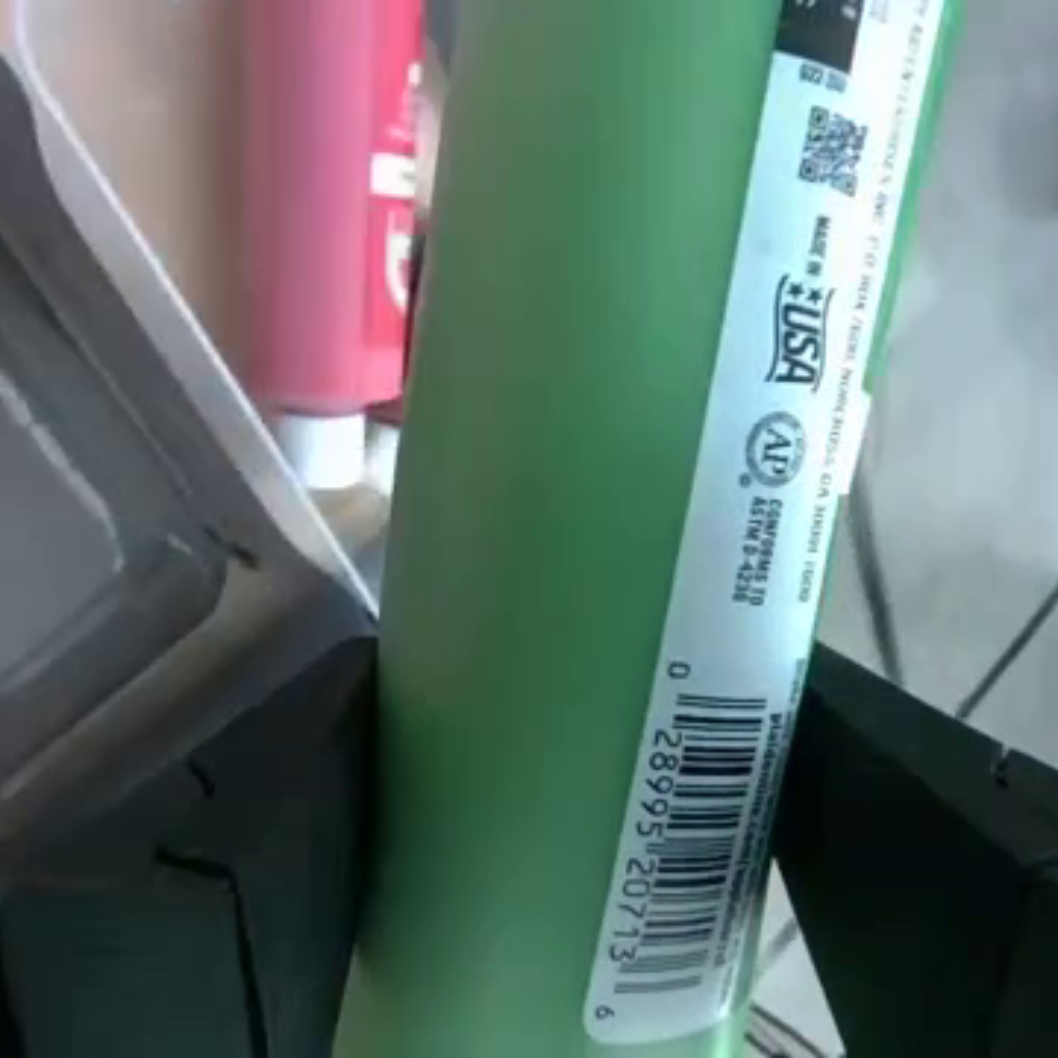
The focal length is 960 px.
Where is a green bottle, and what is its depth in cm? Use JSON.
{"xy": [683, 145], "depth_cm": 7.4}
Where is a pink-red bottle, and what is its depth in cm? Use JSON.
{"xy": [330, 136], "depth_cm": 25.8}
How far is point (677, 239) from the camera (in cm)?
7.5
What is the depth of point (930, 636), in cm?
249.4
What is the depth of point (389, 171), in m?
0.27
